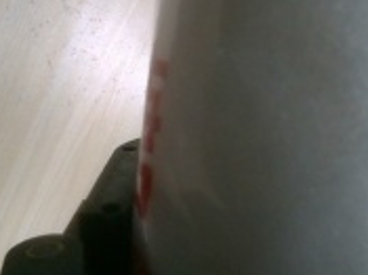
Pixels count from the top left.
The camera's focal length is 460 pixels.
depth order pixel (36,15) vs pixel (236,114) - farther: Pixel (36,15)
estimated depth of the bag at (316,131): 5.8 cm
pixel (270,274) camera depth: 6.2 cm
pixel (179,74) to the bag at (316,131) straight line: 2.1 cm
